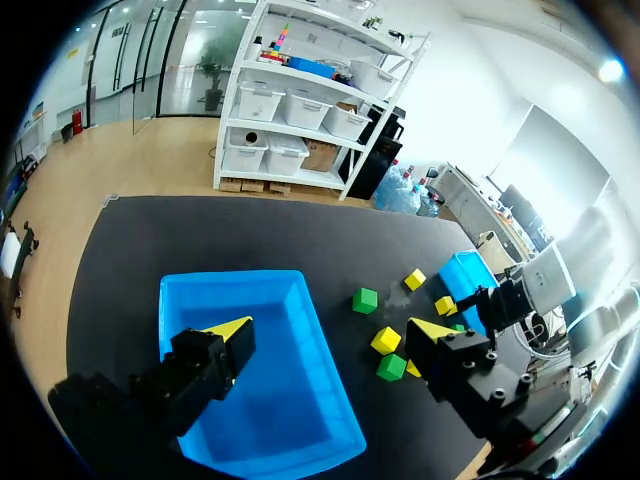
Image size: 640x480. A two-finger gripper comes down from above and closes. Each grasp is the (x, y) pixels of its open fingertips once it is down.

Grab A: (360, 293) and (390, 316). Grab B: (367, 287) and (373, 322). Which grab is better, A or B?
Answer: B

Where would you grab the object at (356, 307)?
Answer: [[361, 285], [364, 322]]

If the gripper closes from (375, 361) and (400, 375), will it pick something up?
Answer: Yes

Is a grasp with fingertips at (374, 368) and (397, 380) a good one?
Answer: Yes

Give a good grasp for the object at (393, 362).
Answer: [[371, 355], [403, 381]]

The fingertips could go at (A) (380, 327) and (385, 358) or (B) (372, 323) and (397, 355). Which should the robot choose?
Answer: B

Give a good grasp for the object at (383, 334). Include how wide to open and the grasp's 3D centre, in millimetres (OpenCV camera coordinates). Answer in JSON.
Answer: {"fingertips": [[370, 332], [394, 352]], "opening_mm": 54, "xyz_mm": [84, 156, 300]}

